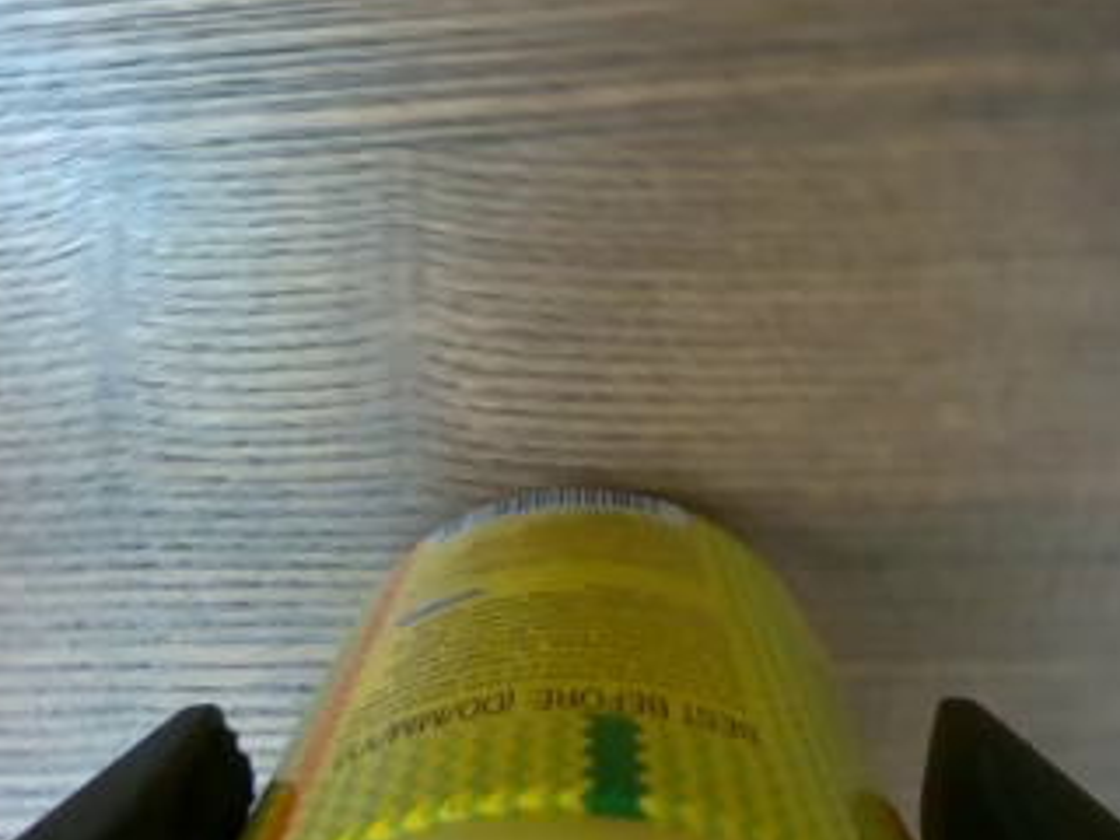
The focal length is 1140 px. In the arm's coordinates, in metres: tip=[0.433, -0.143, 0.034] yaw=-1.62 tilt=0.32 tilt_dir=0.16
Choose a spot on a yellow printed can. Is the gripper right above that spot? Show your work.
Yellow printed can: pixel (586, 694)
Going straight down, the gripper lands at: (604, 590)
Offset right in the image ~ 0.001 m
Offset up in the image ~ 0.013 m (as if seen from straight overhead; perspective puts the point's pixel below the landing spot)
Image right, in the arm's axes = (cos(yaw), sin(yaw)) = (cos(-1.62), sin(-1.62)) = (-0.049, -0.999)
Image up, in the arm's axes = (-sin(yaw), cos(yaw)) = (0.999, -0.049)
Move = offset right * image right + offset up * image up = 0.001 * (-0.049, -0.999) + 0.013 * (0.999, -0.049) = (0.013, -0.002) m
New position = tip + move = (0.433, -0.143) + (0.013, -0.002) = (0.446, -0.145) m
Length of the move = sqrt(0.013**2 + (-0.002)**2) = 0.013 m
Lined up (within 0.02 m)? 0.013 < 0.02, so yes
